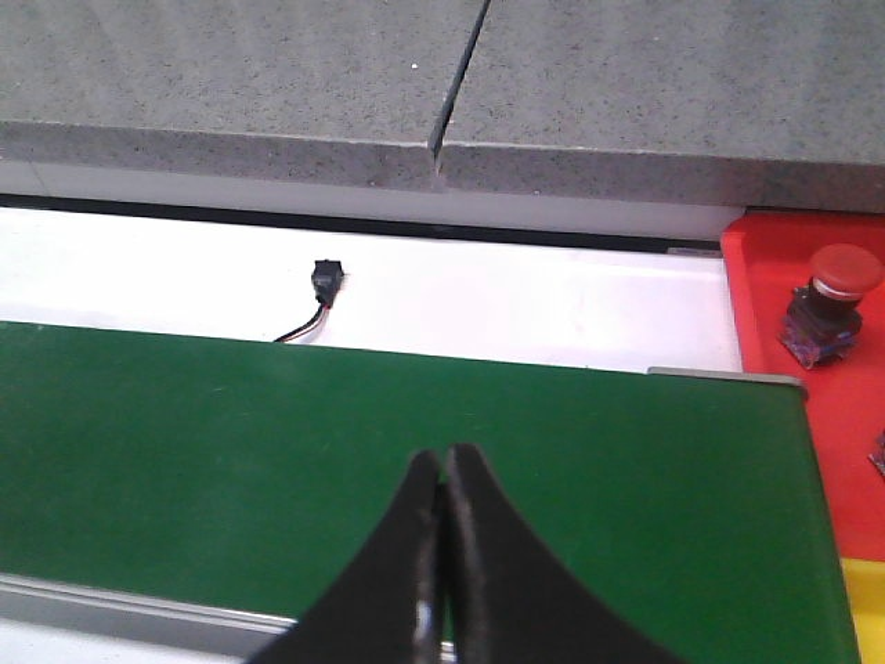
Is the red cap seen at 846,269 less than 60 cm from the gripper's fingertips? Reply YES or NO.
YES
How far laterally do the gripper fingers have to travel to be aligned with the red tray seen at 769,248, in cm? Just the number. Count left as positive.
-23.1
Is the connector seen at 327,277 sitting left or right of the fingertips?
left
Give the along-axis distance from the fingertip plane to the red tray seen at 769,248. Report lengths in cm. Just the number.
38.2
How much distance separates the camera from the connector seen at 327,277, in cm? Just the number.
50.5
